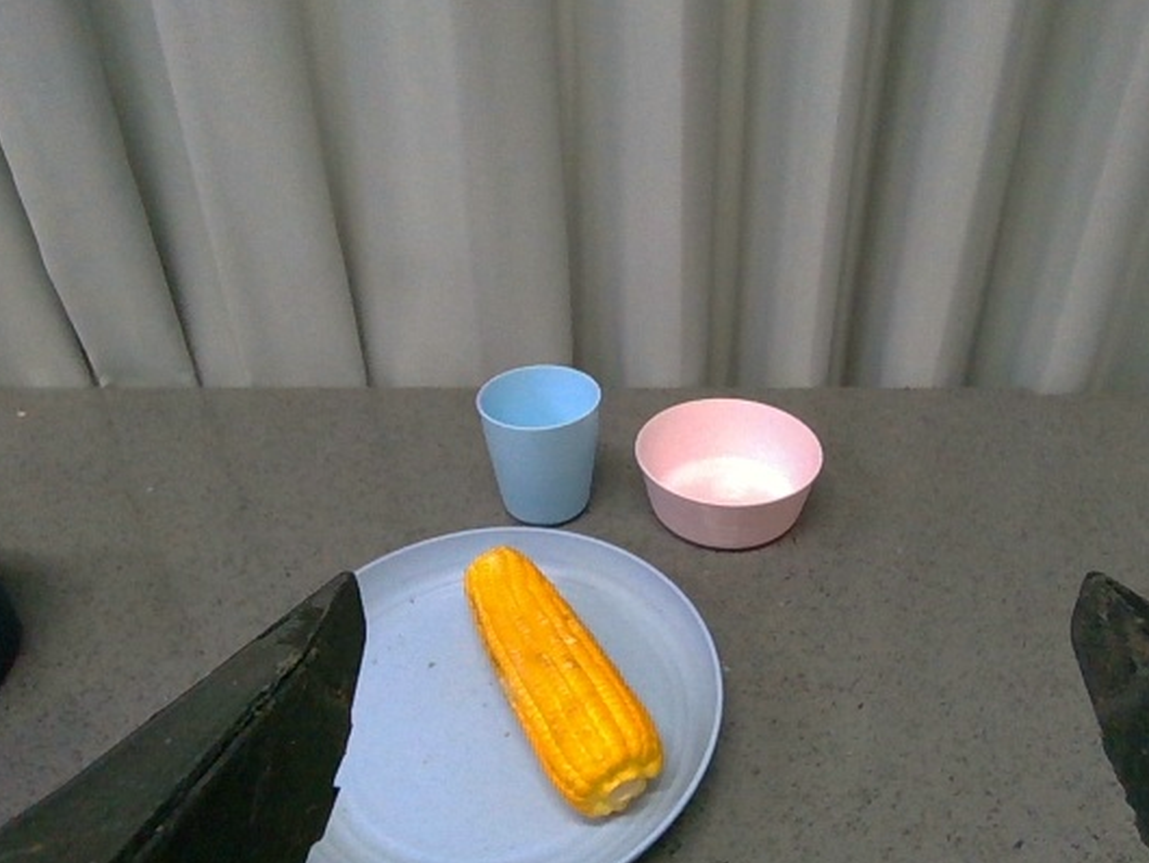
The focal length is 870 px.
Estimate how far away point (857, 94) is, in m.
0.608
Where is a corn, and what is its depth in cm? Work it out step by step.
Location: (592, 736)
Edges: (514, 706), (601, 649)
Size in pixels = √((601 - 514)² + (706 - 649)²) = 104 px
True size ≈ 4.7 cm
Depth = focal length × true size / size in pixels = 870 × 4.7 / 104 = 39.3 cm
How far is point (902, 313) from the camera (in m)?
0.700
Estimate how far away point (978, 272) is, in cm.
68.5
